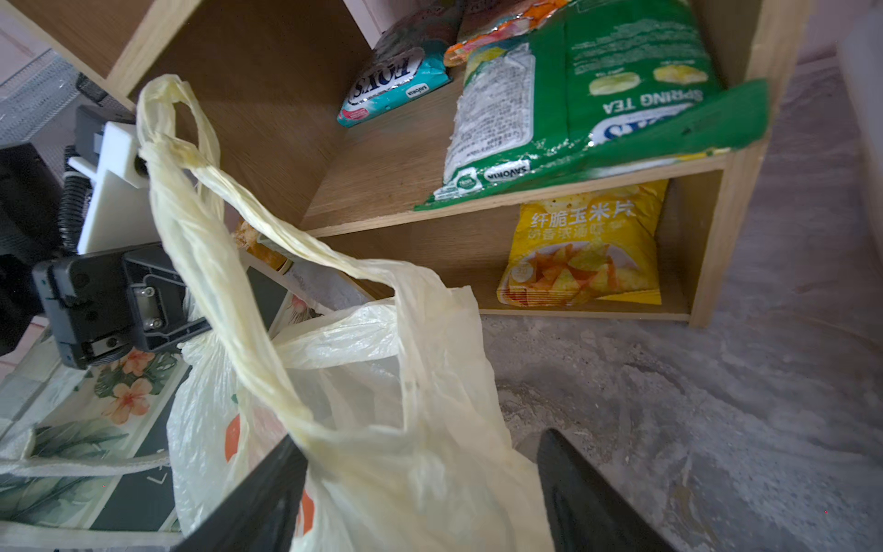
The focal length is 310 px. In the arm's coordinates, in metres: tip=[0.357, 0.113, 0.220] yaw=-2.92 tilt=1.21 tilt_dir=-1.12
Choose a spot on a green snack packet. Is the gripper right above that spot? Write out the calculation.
Green snack packet: at (568, 89)
Spot straight below the gripper: (557, 496)
Offset right in the picture ≈ 0.083 m
Offset up in the picture ≈ 0.126 m
Picture right, in the arm's axes = (cos(yaw), sin(yaw)) = (cos(-2.92), sin(-2.92)) = (-0.976, -0.220)
Picture up, in the arm's axes = (-sin(yaw), cos(yaw)) = (0.220, -0.976)
Move = offset right * picture right + offset up * picture up = 0.083 * (-0.976, -0.220) + 0.126 * (0.220, -0.976) = (-0.053, -0.141) m
New position = tip + move = (0.357, 0.113) + (-0.053, -0.141) = (0.304, -0.028) m
Distance to move = sqrt((-0.053)^2 + (-0.141)^2) = 0.151 m
Lined up (within 0.02 m)? 0.151 >= 0.02, so no
